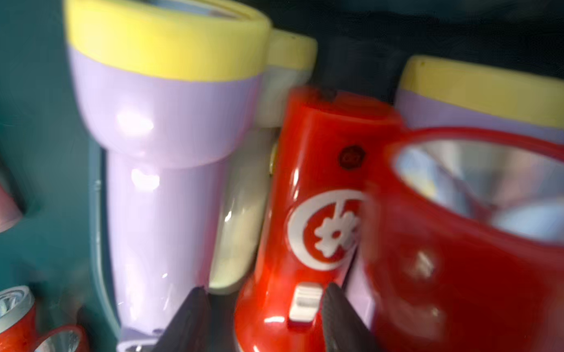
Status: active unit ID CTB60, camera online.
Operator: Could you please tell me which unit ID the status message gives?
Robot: Unit ID CTB60
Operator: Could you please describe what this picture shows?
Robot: A close-up view shows several shiny flashlight-like objects in red, purple, yellow and cream on a dark teal surface, with dark gripper fingers at the bottom edge.
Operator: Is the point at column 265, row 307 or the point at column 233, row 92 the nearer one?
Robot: The point at column 233, row 92, by the look of it.
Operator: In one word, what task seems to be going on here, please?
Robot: Grasping
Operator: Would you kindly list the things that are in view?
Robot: There are red flashlight-like objects, purple ones with yellow rims, a cream one, and dark gripper fingers.
